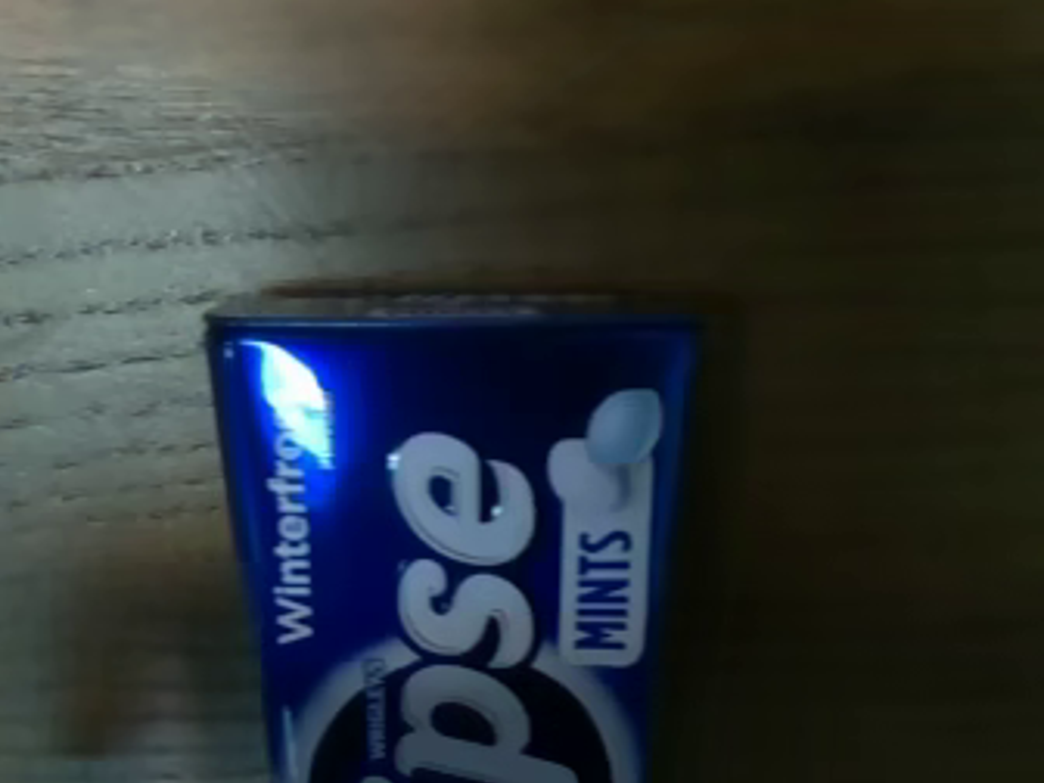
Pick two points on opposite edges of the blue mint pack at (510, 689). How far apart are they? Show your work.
Actual size ~ 3.2 cm
Opposite edges: (265, 689), (650, 689)
Size in pixels = 650 - 265 = 385 px
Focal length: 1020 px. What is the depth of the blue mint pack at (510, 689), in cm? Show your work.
Depth = focal length * actual size / size in pixels = 1020 * 3.2 / 385 = 8.5 cm
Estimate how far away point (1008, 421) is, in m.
0.102
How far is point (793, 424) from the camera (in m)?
0.101
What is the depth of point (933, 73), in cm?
9.2
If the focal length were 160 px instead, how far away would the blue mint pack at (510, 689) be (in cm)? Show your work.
Depth = focal length * actual size / size in pixels = 160 * 3.2 / 385 = 1.3 cm
